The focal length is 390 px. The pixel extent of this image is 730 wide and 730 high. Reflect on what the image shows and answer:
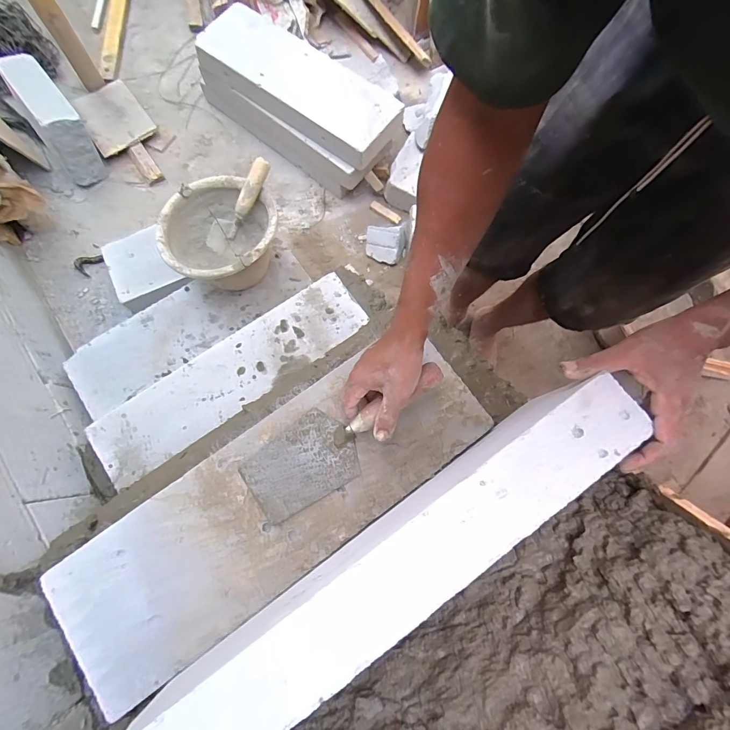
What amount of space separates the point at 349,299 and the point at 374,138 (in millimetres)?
543

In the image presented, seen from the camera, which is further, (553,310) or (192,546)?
(553,310)

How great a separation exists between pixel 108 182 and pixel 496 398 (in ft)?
4.847

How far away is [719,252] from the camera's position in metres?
0.531

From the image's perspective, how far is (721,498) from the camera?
3.753 feet

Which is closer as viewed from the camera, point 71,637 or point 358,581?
point 358,581

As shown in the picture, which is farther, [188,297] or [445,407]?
[188,297]

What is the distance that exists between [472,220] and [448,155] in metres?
0.066

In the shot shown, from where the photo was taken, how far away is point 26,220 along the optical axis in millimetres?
1253

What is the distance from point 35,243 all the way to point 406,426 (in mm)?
1417

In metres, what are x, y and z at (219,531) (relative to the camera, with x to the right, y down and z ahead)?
(-0.194, 0.222, 0.525)

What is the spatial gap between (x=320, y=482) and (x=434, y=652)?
0.800 ft

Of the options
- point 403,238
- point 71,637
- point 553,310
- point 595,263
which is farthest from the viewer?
point 403,238

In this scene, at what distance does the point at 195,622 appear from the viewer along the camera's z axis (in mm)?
495

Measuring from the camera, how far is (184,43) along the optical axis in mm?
1577

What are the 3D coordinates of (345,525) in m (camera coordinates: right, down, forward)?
(-0.026, 0.215, 0.528)

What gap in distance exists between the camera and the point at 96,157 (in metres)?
1.297

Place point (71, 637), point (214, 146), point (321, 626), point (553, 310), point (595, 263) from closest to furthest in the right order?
point (321, 626), point (71, 637), point (595, 263), point (553, 310), point (214, 146)

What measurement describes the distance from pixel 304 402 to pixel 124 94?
151.6 cm

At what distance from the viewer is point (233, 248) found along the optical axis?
97.5 cm

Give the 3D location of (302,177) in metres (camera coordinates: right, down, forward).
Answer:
(-0.212, -0.635, 1.337)

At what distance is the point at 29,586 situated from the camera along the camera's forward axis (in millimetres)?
564

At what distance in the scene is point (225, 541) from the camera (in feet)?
1.713
